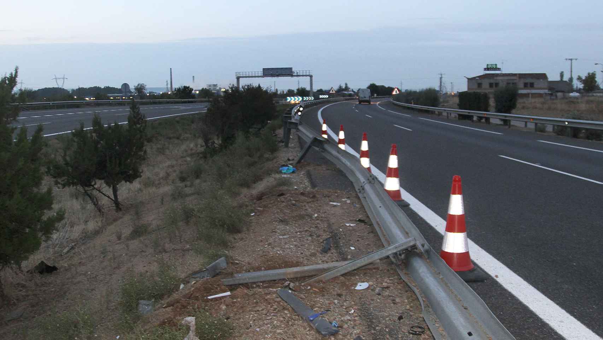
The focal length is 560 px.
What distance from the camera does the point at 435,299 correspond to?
4.33 metres

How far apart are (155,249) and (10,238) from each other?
75.6 inches

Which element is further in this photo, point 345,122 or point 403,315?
point 345,122

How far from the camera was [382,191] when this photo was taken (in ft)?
23.6

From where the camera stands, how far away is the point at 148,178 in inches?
798

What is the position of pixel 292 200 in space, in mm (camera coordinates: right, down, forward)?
(-139, 497, 8969)

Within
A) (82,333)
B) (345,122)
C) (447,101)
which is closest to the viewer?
(82,333)

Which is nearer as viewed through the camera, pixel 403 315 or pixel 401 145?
pixel 403 315

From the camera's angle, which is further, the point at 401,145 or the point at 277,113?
the point at 277,113

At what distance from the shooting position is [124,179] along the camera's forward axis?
1567 cm

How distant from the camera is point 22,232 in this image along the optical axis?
7.46 meters

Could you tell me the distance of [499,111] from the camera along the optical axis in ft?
112

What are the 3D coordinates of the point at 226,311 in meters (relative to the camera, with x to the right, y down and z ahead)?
(-0.61, 1.16, 4.58)

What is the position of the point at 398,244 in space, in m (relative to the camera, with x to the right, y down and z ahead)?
(0.91, 0.70, 5.21)

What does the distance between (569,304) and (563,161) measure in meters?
9.73

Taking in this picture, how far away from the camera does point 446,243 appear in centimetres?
548

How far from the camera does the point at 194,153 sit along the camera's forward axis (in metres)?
26.6

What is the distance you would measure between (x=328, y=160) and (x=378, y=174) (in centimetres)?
217

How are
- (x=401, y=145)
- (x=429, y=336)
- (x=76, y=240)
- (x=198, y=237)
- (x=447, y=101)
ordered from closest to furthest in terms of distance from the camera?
(x=429, y=336)
(x=198, y=237)
(x=76, y=240)
(x=401, y=145)
(x=447, y=101)

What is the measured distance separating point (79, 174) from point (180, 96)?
210ft

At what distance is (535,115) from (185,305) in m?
39.7

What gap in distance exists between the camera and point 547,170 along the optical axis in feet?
39.3

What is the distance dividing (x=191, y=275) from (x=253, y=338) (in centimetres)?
204
